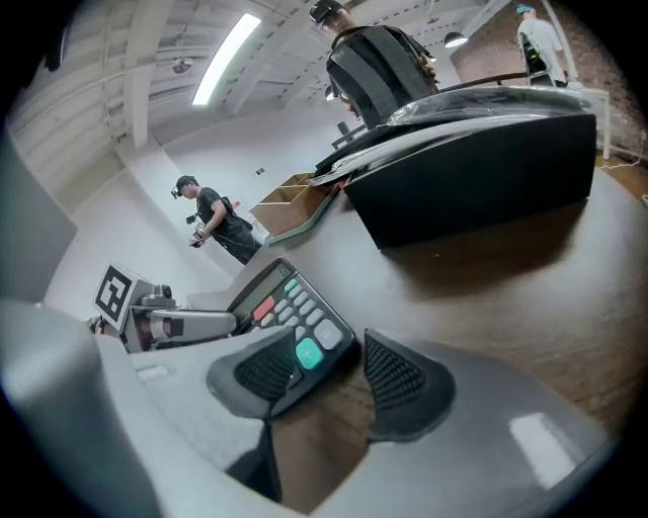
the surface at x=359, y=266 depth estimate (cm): 18.0
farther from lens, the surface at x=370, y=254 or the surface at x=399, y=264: surface at x=370, y=254
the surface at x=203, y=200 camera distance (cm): 125.0
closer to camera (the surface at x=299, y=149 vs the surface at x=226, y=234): surface at x=226, y=234
